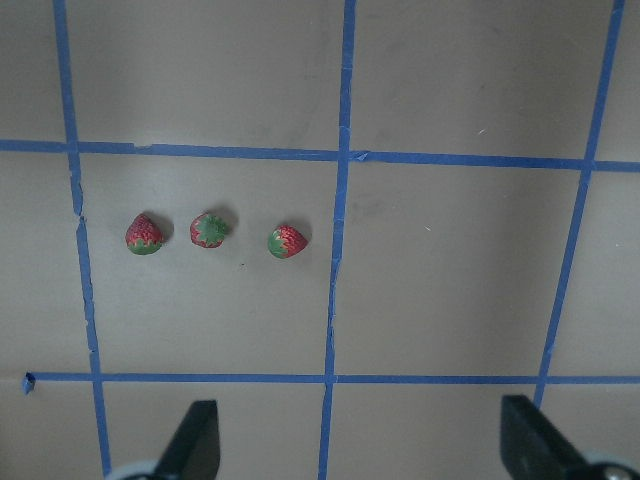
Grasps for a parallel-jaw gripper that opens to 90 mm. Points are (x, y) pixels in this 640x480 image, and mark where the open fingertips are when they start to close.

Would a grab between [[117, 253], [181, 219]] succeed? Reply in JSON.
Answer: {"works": true}

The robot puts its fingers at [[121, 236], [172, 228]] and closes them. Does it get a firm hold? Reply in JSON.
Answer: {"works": true}

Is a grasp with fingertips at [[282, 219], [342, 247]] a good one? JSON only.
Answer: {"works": false, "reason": "slips"}

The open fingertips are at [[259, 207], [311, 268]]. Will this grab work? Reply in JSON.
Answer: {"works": true}

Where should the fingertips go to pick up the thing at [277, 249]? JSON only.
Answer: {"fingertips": [[256, 237], [318, 241]]}

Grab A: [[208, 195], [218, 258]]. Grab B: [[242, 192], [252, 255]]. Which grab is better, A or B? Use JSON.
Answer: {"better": "A", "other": "misses"}

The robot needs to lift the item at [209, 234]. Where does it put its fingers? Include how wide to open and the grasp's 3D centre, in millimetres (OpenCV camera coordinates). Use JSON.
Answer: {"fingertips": [[185, 212], [234, 243]], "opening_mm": 53, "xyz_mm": [-103, -13, 431]}

